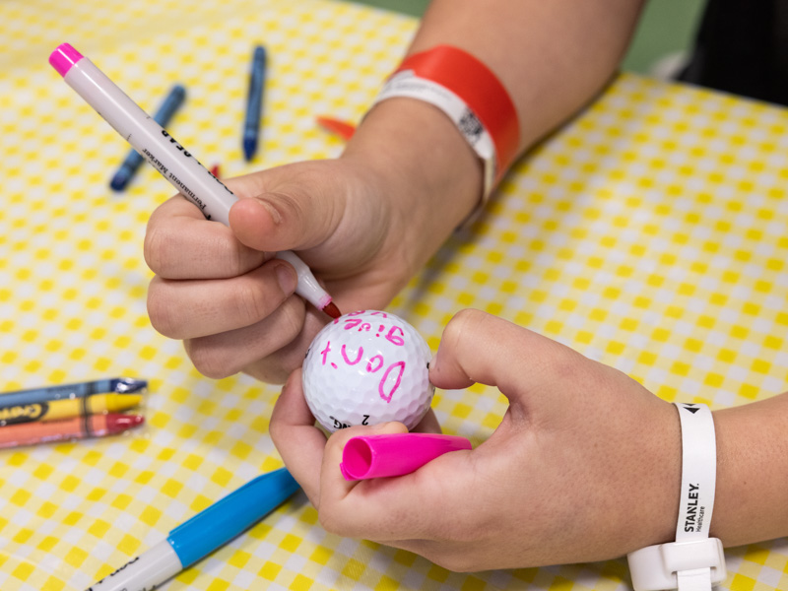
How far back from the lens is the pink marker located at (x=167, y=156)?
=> The pink marker located at (x=167, y=156) sits about 36.9 cm away.
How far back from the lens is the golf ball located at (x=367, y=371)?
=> The golf ball located at (x=367, y=371) sits about 35.2 cm away.
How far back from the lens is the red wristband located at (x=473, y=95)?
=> The red wristband located at (x=473, y=95) sits about 46.4 cm away.
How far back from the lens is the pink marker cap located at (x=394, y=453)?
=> The pink marker cap located at (x=394, y=453) sits about 32.5 cm away.
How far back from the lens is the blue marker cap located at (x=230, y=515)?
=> The blue marker cap located at (x=230, y=515) sits about 37.8 cm away.
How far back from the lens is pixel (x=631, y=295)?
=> Pixel (x=631, y=295) sits about 44.6 cm away.
